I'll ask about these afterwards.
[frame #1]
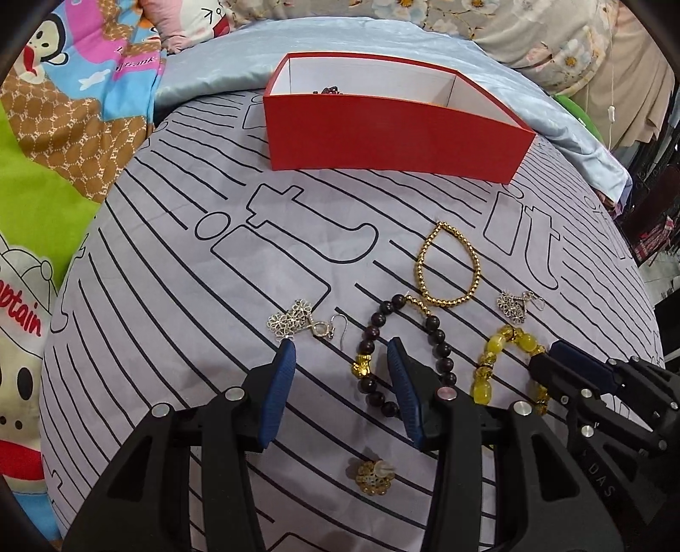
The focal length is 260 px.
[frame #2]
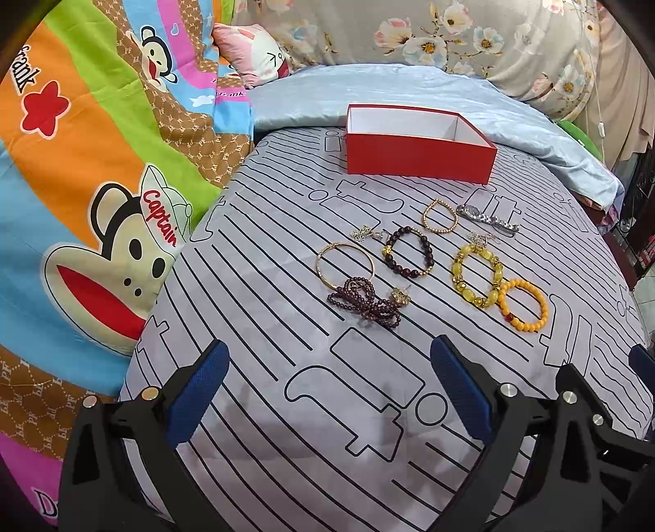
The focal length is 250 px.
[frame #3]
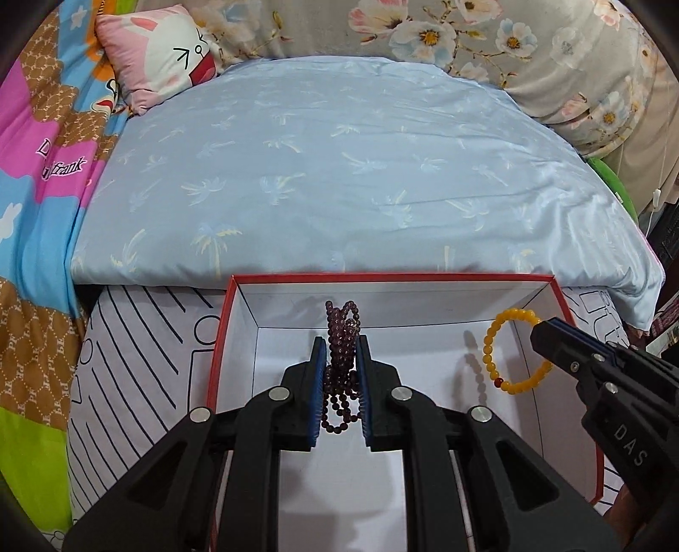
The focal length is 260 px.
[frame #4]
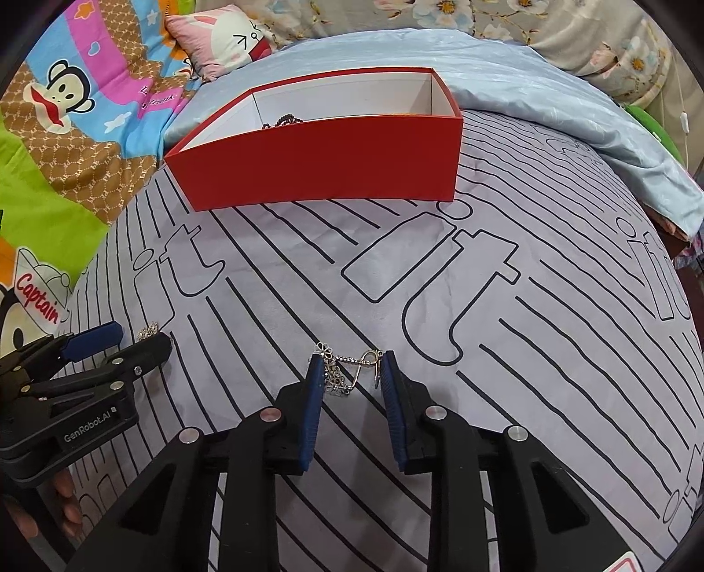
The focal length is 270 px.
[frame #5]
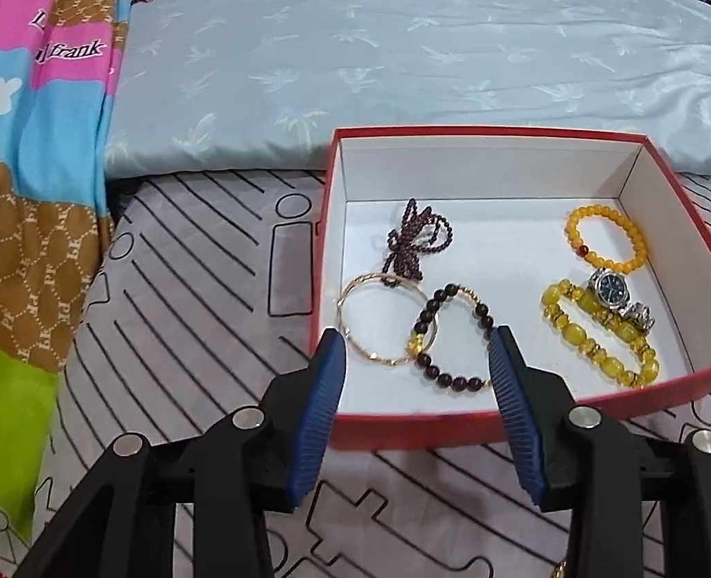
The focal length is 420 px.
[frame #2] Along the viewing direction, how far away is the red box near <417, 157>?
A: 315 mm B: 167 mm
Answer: A
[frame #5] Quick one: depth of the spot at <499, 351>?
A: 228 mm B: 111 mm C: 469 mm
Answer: B
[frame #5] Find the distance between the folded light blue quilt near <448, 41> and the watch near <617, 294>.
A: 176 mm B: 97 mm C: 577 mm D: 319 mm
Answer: D
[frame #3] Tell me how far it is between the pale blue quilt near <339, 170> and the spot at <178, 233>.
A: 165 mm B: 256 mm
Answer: A
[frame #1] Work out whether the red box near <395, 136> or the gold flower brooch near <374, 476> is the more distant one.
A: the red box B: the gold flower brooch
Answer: A
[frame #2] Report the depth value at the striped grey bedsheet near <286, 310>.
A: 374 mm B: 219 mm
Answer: B
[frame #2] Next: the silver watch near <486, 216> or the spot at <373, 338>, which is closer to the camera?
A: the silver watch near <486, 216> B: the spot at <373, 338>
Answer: B
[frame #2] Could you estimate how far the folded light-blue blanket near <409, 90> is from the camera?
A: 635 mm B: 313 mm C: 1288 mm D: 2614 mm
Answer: A
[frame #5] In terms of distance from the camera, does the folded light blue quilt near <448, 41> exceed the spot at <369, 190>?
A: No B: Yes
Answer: B
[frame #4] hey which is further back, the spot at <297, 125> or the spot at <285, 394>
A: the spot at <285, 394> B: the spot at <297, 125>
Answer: B
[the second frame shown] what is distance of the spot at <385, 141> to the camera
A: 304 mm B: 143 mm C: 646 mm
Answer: A
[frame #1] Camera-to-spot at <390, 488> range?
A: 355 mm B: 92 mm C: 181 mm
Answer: B
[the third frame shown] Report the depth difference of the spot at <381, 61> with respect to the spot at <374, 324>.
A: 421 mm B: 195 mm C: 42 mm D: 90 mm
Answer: A
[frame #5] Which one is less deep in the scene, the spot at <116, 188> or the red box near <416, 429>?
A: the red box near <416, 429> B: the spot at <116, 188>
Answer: A
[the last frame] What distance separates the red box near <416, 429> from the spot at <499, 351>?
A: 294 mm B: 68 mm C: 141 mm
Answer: B
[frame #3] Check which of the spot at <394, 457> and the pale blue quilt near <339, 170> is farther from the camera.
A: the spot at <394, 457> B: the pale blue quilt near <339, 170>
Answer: B
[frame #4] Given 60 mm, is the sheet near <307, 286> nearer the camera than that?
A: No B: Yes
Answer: A
